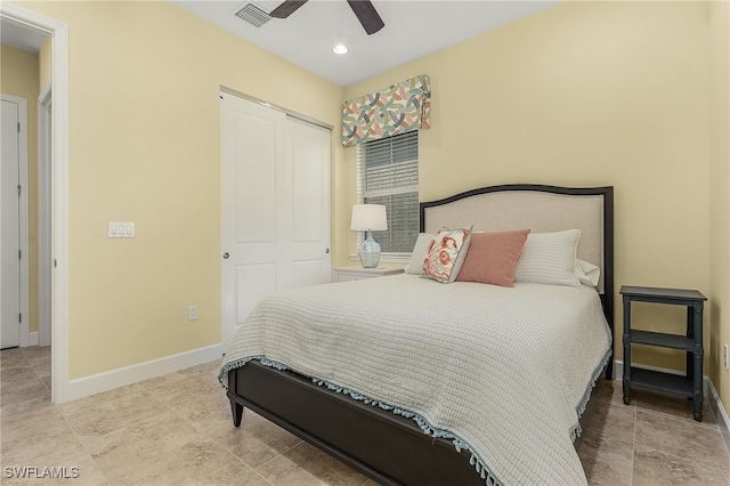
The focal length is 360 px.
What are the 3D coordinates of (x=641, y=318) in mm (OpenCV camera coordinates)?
(1898, 520, 2451)

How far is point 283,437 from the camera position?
180 centimetres

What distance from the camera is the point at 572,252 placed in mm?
2367

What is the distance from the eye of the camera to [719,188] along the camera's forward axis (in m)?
1.97

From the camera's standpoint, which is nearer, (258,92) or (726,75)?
(726,75)

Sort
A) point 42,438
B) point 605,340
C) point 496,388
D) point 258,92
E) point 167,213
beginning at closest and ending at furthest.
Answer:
point 496,388, point 42,438, point 605,340, point 167,213, point 258,92

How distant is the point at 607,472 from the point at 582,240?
1591 millimetres

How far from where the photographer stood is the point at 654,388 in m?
2.02

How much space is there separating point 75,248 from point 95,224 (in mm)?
189

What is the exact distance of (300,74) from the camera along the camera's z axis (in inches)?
148

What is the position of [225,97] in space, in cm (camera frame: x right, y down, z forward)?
(-123, -128, 314)

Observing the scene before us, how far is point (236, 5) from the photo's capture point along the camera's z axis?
276 centimetres

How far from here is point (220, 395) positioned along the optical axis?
2.30m

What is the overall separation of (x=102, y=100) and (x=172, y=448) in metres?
2.23

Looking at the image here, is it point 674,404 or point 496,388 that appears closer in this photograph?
point 496,388

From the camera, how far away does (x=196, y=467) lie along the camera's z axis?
156 cm

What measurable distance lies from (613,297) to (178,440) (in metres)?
2.82

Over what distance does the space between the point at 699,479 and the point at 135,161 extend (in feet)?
11.6

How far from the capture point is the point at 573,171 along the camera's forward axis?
273 cm

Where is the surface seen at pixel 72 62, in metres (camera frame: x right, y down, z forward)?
(-1.86, -1.15, 2.27)

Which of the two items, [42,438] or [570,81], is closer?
[42,438]

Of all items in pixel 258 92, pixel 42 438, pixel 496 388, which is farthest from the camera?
pixel 258 92

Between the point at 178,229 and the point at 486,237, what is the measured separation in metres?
2.33
